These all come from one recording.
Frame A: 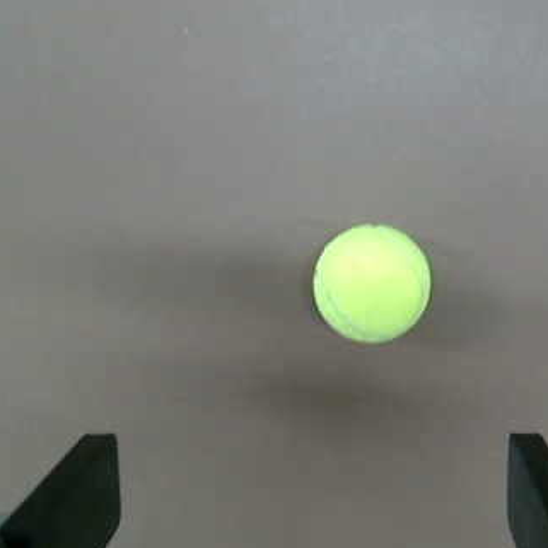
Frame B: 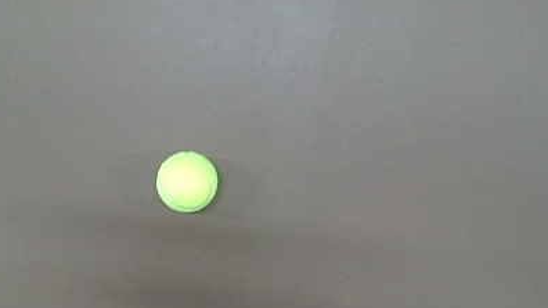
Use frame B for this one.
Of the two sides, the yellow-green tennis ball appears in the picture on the left.
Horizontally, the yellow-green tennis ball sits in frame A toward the right.
